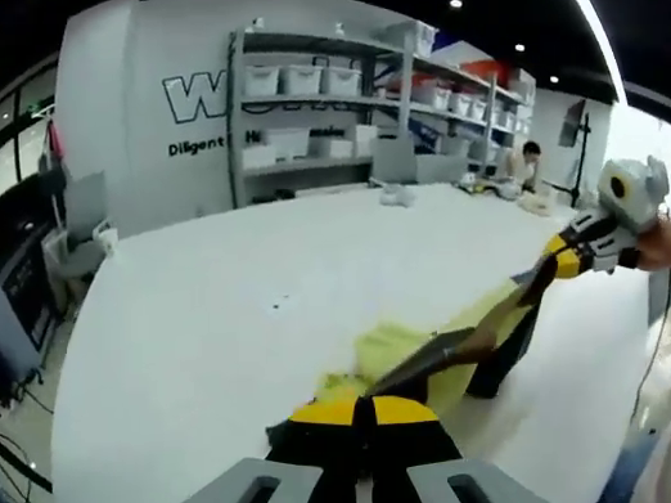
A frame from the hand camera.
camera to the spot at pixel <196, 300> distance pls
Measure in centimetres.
48.8 centimetres.

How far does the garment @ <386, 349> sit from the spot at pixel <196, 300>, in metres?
0.379 metres.

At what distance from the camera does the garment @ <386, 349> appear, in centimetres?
33.2 centimetres.

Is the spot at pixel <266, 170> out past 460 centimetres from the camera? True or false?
False.

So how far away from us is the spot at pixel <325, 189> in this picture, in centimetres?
127.7 centimetres.

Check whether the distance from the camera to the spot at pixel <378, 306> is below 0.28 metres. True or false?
False.

